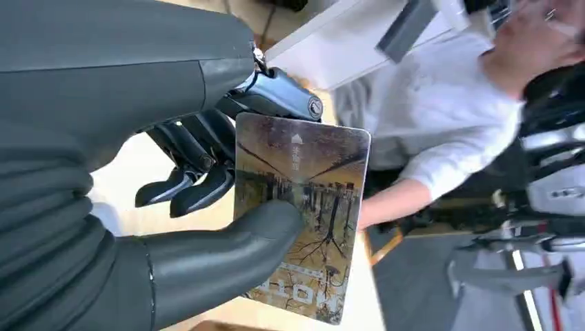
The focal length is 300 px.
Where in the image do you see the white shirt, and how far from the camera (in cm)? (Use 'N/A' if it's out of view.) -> (x=441, y=117), 59.8 cm
